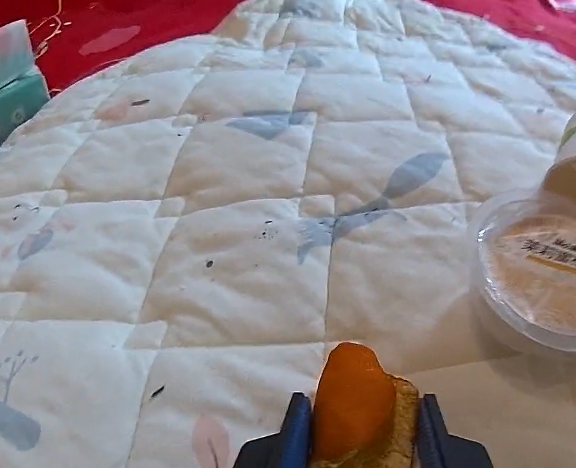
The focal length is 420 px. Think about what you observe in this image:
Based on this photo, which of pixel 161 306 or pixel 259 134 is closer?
pixel 161 306

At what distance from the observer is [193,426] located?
4.84 inches

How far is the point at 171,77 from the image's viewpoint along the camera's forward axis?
0.316 m

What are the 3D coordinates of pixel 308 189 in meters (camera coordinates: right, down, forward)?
(0.010, -0.022, 0.205)

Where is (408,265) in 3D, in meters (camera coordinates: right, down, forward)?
(0.049, 0.013, 0.166)

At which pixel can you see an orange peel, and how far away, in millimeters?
(352, 412), 109 millimeters

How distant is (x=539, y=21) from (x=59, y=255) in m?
0.717

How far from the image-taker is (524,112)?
0.886ft

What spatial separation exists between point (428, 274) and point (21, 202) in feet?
0.756

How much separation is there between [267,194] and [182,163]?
0.060 m

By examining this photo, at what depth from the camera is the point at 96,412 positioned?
12.5cm

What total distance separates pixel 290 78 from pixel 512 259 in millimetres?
228

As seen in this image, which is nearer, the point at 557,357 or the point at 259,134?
the point at 557,357

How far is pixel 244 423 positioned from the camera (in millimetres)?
124

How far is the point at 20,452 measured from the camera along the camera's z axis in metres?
0.109

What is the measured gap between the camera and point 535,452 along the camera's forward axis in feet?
0.347

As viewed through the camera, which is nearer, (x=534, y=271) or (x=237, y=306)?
(x=534, y=271)

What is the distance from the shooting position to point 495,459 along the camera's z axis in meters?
0.107

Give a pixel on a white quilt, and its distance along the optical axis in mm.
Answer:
(159, 271), 176 mm

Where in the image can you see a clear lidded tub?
(554,277)
